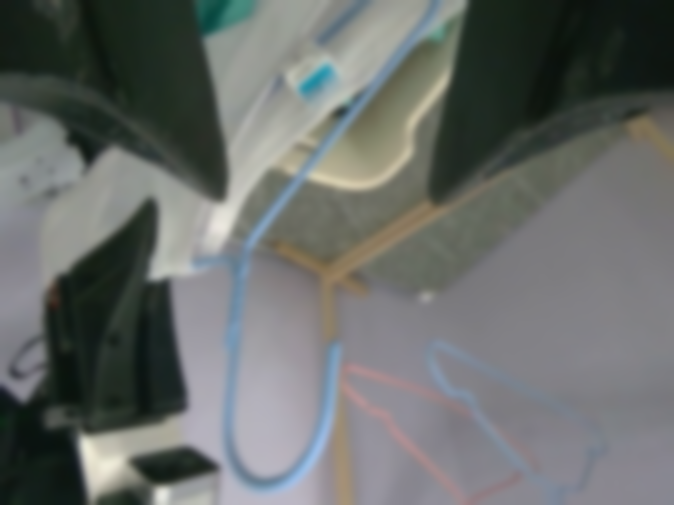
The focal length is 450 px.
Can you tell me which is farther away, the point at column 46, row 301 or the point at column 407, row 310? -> the point at column 407, row 310
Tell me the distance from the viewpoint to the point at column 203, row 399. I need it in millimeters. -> 702 mm
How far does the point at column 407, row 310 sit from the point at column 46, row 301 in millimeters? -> 889 mm
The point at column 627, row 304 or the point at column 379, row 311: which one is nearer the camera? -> the point at column 627, row 304
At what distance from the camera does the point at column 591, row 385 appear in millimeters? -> 711 mm
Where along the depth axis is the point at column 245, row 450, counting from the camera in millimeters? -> 685 mm
